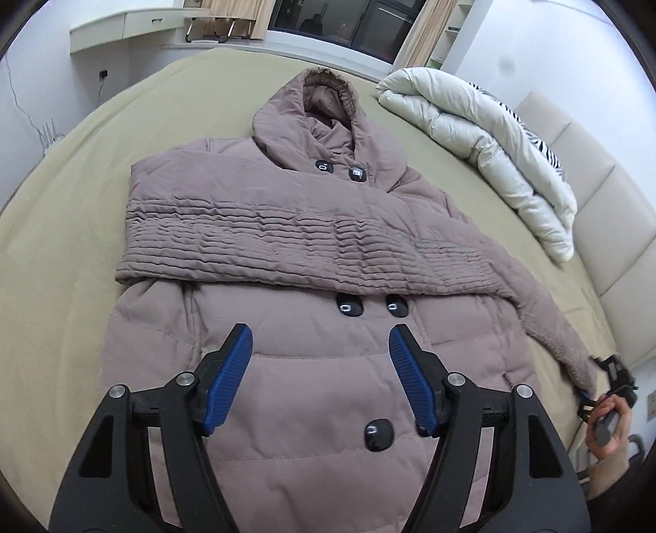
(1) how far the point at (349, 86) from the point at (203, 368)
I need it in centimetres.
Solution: The distance is about 46.8 centimetres.
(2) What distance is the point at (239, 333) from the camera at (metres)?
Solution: 0.100 metres, roughly.
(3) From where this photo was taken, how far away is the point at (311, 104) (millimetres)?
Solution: Depth: 416 millimetres.
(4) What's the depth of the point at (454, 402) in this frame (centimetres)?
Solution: Around 6.2 centimetres.
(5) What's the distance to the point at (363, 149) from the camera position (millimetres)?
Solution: About 351 millimetres.
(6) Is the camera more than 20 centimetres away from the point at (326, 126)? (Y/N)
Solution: Y
